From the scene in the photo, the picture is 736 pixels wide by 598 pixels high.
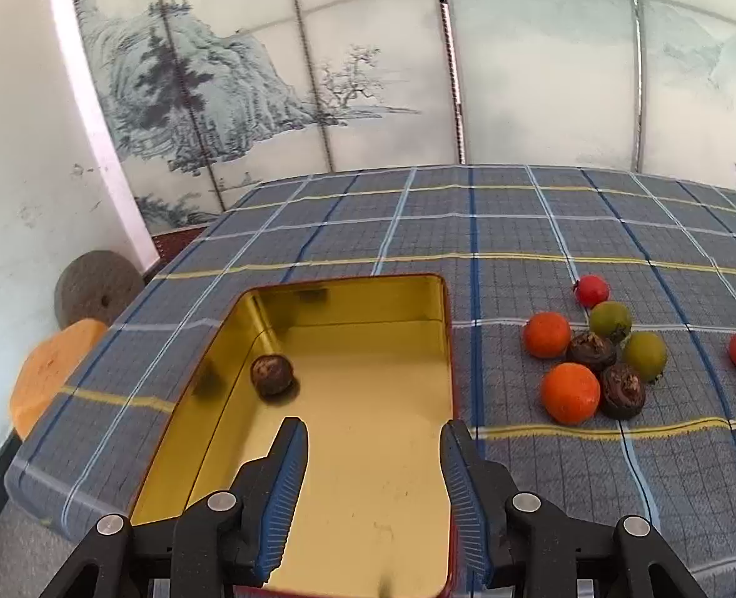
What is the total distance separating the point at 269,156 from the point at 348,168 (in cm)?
30.7

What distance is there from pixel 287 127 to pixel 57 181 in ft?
3.39

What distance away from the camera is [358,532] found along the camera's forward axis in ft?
0.62

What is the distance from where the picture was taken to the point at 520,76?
78.3 cm

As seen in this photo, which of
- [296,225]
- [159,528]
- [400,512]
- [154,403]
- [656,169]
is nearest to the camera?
[159,528]

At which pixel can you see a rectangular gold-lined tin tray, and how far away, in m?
(436, 368), 0.285 m

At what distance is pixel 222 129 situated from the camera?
1.25 m

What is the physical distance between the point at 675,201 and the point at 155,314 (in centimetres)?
78.7

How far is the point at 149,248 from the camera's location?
166.1 centimetres

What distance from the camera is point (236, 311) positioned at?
0.32 m

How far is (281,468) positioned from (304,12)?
128.0 centimetres

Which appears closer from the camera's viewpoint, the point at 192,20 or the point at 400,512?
the point at 400,512

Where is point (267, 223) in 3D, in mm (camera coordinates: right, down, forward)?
(-157, -119, 581)

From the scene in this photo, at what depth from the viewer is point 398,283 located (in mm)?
310

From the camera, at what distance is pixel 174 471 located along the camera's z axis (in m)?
0.21

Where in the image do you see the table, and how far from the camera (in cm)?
(589, 230), 41.8 cm

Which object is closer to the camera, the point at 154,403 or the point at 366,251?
the point at 154,403

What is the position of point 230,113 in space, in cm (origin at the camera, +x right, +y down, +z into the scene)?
(-49.0, -67.2, 120.5)

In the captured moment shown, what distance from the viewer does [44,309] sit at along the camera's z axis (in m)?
1.15
